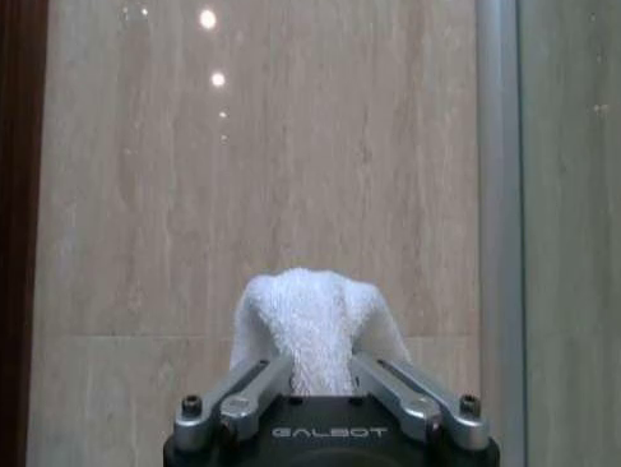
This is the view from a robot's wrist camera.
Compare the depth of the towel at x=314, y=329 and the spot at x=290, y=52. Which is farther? The spot at x=290, y=52.
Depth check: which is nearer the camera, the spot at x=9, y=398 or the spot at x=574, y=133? The spot at x=9, y=398.
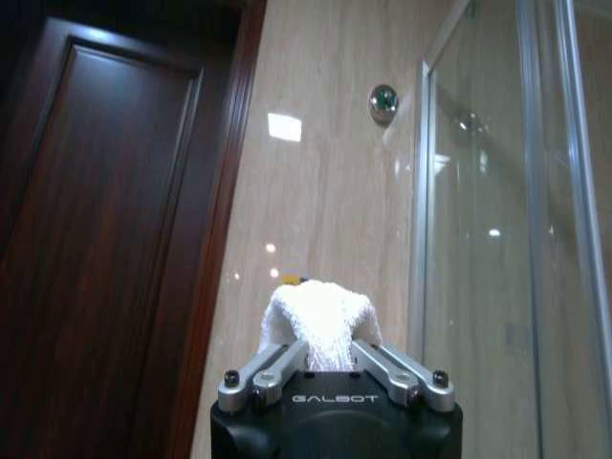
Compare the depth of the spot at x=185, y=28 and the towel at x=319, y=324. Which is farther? The spot at x=185, y=28.
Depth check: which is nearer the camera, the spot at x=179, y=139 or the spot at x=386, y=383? The spot at x=386, y=383.
